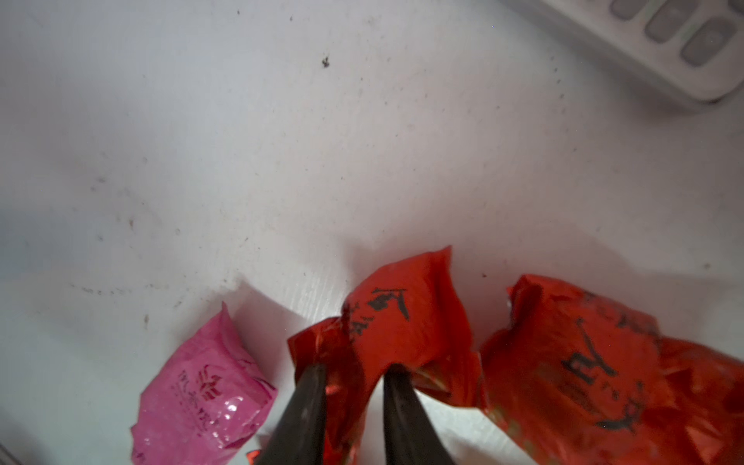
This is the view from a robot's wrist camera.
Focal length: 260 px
How far am I from the red bag at column 402, row 322, measured at the fingertips? Around 28 millimetres
